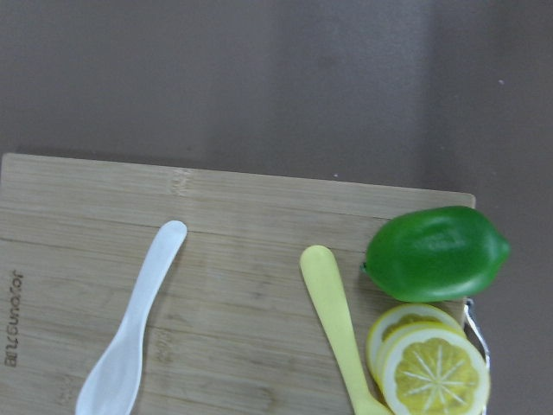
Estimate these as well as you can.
(1) Depth reading at the spot at (41, 379)?
[1] 5.5 cm [2] 28.8 cm [3] 9.5 cm [4] 16.6 cm
Solution: [2]
(2) In the actual world, the spot at (104, 253) is how far from the spot at (267, 150)?
[1] 13.6 cm [2] 5.0 cm [3] 8.3 cm
Solution: [1]
(3) what's the real distance the spot at (41, 379) to the spot at (521, 312)
[1] 33.1 cm [2] 57.4 cm
Solution: [1]
(4) Which is closer: the spot at (22, 54), the spot at (521, 312)?
[1] the spot at (521, 312) [2] the spot at (22, 54)
Solution: [1]
(5) For this image, is the spot at (267, 150) less than 10 cm away from the camera?
[1] No [2] Yes
Solution: [1]
(6) Between the spot at (22, 54) and the spot at (399, 143), how far is it?
[1] 29.6 cm [2] 20.8 cm [3] 14.7 cm [4] 42.0 cm
Solution: [1]
(7) The spot at (155, 299) is how far from the camera?
[1] 27.4 cm [2] 59.3 cm
Solution: [1]
(8) Could you estimate how far the spot at (104, 253) is from the camera?
[1] 56.0 cm [2] 111.1 cm [3] 28.2 cm
Solution: [3]
